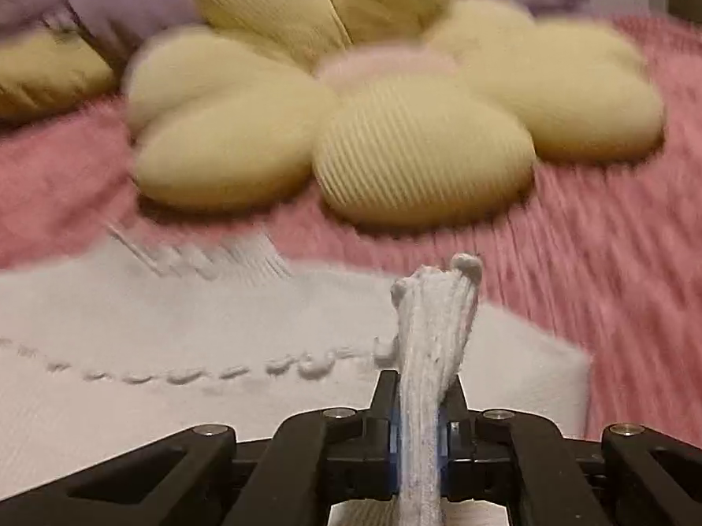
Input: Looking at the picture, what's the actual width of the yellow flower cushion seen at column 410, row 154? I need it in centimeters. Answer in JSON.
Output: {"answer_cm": 15}
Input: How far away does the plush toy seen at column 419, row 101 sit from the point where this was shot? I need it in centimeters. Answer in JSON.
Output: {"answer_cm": 41}
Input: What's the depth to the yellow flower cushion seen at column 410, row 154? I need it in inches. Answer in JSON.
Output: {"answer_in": 15}
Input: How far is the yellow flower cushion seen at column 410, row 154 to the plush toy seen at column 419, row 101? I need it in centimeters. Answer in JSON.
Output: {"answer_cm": 6}
